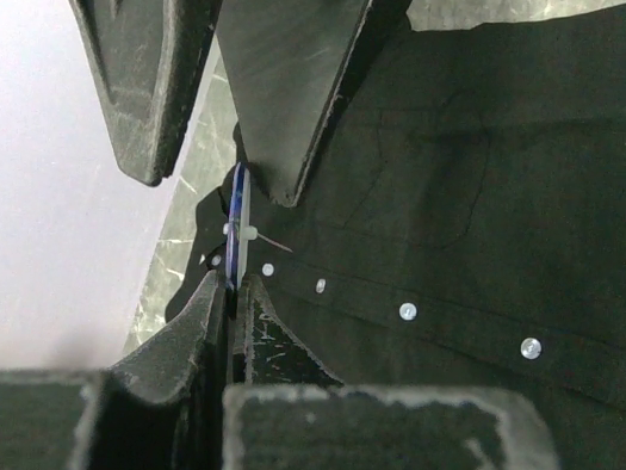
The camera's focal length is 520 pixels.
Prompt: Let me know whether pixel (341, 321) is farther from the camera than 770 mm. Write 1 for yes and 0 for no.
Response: 0

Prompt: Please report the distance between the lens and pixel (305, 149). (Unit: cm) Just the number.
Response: 13.3

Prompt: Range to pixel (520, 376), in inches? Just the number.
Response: 12.0

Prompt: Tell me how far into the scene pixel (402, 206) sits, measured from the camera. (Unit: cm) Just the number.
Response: 39.8

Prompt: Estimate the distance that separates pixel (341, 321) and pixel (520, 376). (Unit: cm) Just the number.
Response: 13.8

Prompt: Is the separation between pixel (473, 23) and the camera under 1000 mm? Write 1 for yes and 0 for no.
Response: 1

